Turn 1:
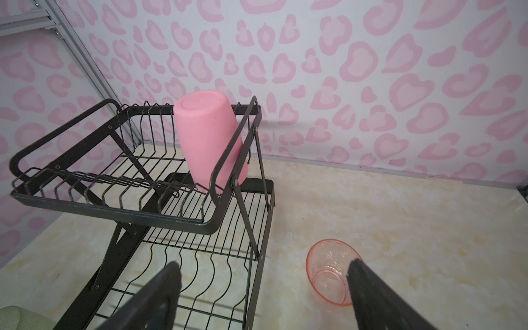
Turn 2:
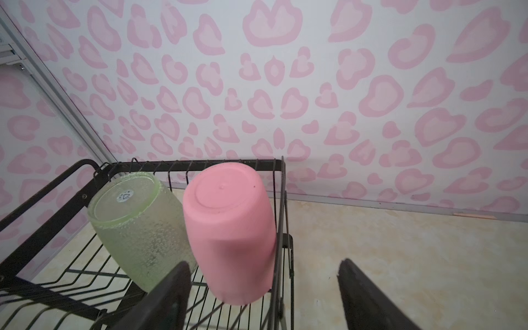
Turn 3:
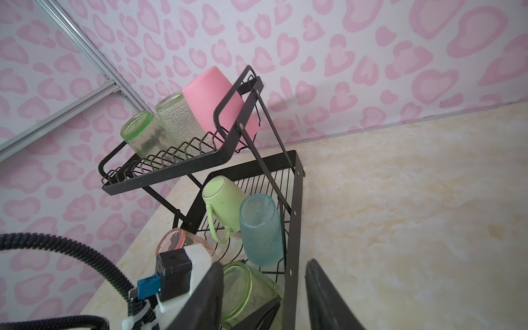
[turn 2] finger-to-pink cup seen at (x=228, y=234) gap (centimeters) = 3.4
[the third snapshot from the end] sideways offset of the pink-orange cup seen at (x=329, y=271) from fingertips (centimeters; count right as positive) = +12.6
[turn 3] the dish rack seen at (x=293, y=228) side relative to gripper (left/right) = right
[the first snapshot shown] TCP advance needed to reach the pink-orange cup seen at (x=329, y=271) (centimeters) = 16.0
